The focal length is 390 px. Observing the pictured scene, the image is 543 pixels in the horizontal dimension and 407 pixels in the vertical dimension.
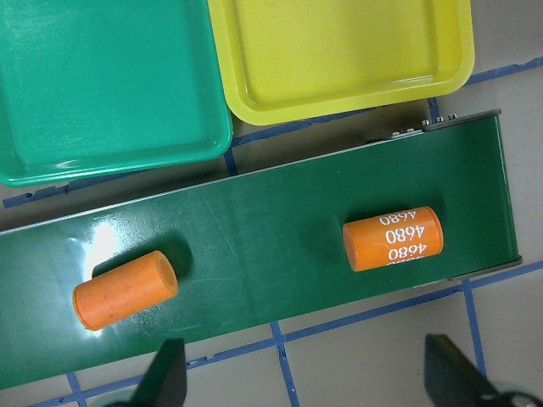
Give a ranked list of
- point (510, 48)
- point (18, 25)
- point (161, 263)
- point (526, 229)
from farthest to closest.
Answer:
1. point (526, 229)
2. point (510, 48)
3. point (18, 25)
4. point (161, 263)

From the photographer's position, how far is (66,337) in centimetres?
38.5

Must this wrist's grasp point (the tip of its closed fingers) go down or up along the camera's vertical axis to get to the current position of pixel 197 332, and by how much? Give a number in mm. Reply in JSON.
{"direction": "down", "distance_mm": 72}

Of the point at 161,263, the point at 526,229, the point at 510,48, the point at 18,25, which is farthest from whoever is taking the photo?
the point at 526,229

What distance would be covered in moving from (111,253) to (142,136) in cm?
13.2

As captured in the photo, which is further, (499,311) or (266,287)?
(499,311)

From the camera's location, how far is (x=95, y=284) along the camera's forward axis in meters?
0.361

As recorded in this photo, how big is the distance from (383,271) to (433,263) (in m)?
0.054

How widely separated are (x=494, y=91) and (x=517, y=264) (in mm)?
199

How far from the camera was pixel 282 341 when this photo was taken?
0.477 m

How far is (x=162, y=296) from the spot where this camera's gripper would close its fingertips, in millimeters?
233

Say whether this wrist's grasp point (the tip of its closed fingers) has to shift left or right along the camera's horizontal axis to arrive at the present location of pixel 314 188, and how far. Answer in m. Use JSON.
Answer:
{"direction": "right", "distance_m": 0.026}

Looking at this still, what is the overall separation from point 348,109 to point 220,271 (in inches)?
8.39

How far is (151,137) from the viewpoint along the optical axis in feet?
1.406

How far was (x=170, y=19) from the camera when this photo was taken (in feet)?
1.353

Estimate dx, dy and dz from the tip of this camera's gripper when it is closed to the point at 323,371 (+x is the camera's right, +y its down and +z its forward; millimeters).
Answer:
(48, 153, 328)

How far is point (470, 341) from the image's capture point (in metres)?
0.498

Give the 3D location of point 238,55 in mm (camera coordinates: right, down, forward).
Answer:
(-40, -154, 413)

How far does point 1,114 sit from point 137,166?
5.97 inches

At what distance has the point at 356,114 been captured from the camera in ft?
1.459

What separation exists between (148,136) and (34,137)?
12.0 centimetres

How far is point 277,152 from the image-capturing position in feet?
1.455

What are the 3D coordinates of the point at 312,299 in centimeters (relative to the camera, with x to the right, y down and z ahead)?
(3.7, 10.0, 39.7)

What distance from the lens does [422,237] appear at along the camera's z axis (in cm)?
36.6

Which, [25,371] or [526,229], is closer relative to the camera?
[25,371]

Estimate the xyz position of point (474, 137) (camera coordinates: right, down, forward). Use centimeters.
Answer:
(19.6, -6.2, 38.6)

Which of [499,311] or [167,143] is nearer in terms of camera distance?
[167,143]
